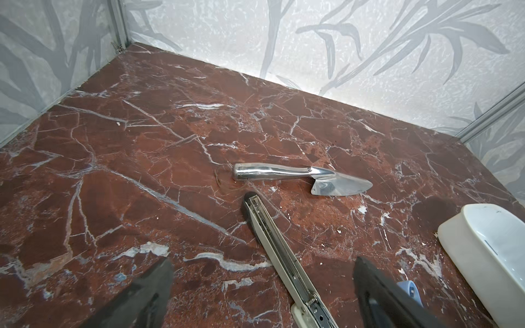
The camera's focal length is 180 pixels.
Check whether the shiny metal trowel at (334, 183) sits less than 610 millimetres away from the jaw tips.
yep
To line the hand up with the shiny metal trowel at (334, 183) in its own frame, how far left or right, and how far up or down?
137 millimetres right / 95 millimetres down
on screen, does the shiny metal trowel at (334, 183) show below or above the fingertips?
above
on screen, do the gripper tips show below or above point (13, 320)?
above
